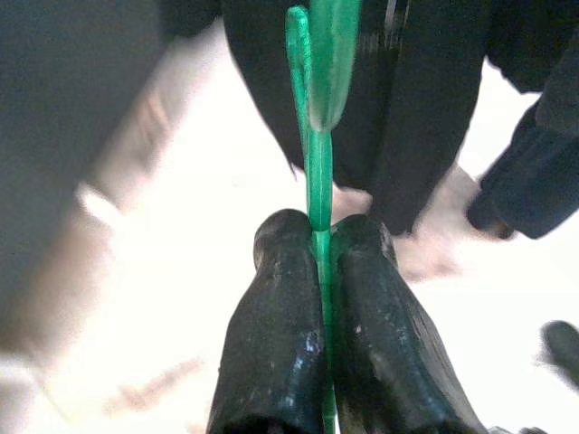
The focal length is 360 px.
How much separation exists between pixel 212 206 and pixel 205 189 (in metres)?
0.05

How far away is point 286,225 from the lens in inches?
3.45

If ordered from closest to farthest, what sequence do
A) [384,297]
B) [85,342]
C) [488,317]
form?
[384,297] → [488,317] → [85,342]

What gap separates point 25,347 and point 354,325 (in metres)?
1.01

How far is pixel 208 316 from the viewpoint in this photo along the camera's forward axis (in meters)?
0.74

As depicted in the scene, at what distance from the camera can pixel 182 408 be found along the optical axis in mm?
675

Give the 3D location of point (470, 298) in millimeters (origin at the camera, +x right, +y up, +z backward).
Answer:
(326, -143, -650)

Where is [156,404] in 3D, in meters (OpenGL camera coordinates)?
(-0.254, -0.354, -0.691)

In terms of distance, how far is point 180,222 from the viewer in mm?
842

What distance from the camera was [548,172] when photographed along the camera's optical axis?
1.272 ft

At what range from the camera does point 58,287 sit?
85.0cm

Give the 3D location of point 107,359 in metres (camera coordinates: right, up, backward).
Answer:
(-0.384, -0.294, -0.759)

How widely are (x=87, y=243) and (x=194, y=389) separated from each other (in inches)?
17.72

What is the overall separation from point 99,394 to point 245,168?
567mm

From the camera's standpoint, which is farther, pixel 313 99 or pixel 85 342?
pixel 85 342

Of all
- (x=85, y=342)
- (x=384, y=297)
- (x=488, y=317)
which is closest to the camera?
(x=384, y=297)

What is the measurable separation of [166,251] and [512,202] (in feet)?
2.22

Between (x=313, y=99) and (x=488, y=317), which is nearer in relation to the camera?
(x=313, y=99)

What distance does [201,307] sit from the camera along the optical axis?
0.75 meters

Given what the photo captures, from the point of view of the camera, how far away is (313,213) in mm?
92

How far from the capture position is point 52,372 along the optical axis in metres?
0.78

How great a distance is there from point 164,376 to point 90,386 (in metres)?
0.17

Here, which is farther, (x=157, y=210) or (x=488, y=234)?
(x=157, y=210)
